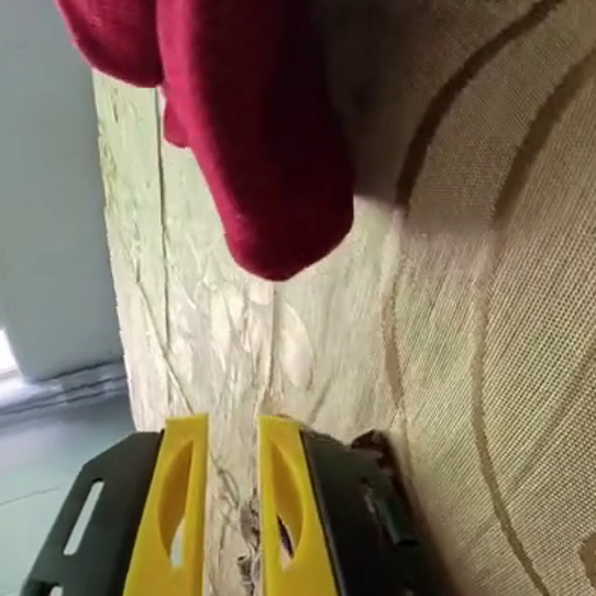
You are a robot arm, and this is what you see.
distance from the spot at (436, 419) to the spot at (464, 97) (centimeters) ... 17.4
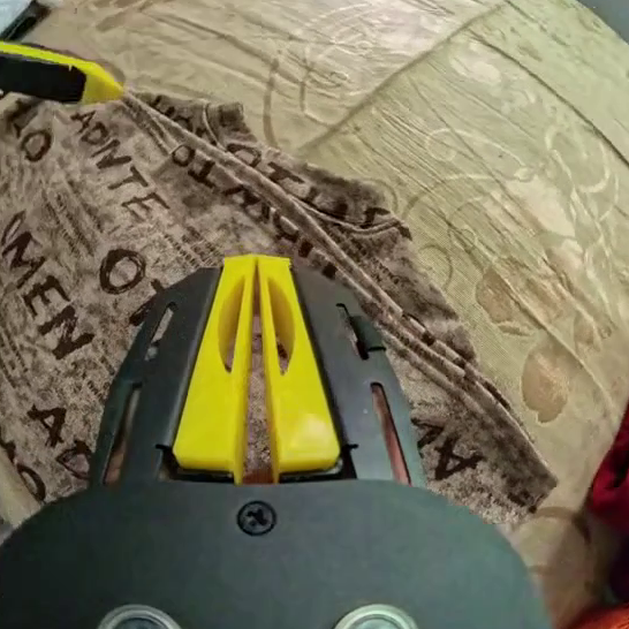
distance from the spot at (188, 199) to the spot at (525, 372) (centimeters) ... 36.7
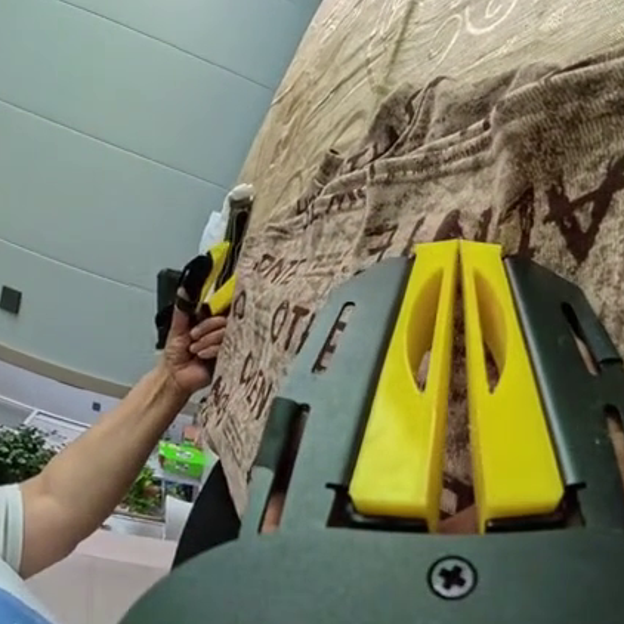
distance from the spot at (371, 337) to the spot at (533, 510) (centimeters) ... 4.8
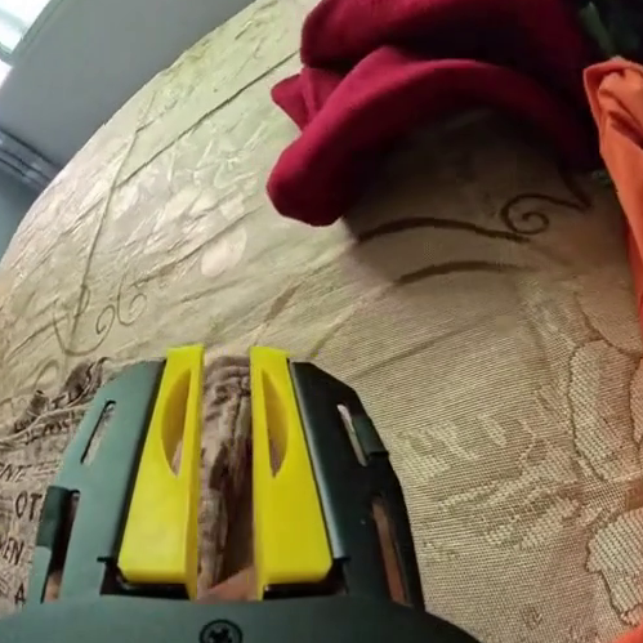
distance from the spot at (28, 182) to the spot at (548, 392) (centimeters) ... 341.9
